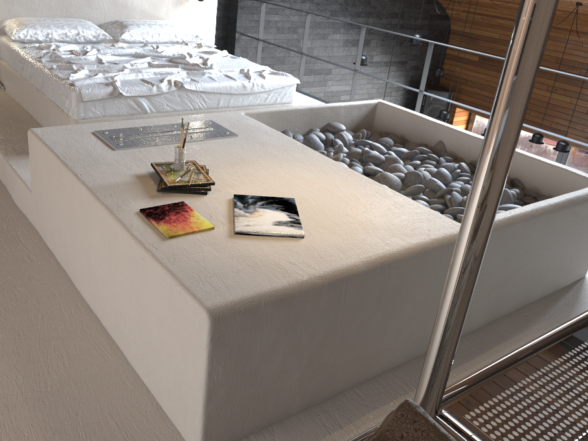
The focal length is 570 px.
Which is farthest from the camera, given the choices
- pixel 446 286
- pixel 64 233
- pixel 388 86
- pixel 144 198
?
pixel 388 86

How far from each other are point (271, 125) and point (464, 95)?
764 cm

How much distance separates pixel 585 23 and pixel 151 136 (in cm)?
734

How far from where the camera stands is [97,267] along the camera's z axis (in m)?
2.36

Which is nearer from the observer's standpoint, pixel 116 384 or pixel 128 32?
pixel 116 384

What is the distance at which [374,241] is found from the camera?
2.20m

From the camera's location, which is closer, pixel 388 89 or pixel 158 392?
pixel 158 392

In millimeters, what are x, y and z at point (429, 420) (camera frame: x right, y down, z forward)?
(81, 120, 348)

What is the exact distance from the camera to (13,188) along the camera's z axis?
3.37m

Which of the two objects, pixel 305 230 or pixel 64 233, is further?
pixel 64 233

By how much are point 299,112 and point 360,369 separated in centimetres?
213

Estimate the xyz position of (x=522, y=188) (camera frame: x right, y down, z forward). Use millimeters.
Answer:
(1390, -193, 3524)

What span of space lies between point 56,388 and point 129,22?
13.1 ft

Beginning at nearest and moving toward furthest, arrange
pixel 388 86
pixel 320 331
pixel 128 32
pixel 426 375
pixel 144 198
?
1. pixel 426 375
2. pixel 320 331
3. pixel 144 198
4. pixel 128 32
5. pixel 388 86

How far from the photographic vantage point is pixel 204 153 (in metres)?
2.87

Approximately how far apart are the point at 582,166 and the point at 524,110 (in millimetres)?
10311

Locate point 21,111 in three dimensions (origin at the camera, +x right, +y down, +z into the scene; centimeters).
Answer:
(-210, -84, 436)

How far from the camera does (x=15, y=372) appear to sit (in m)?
2.15

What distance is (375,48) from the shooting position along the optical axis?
9.53 metres

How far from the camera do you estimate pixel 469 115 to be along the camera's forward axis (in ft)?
36.3

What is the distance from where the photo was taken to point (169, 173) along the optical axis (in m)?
2.48

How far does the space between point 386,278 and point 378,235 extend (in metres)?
0.20

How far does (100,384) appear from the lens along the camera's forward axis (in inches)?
84.6
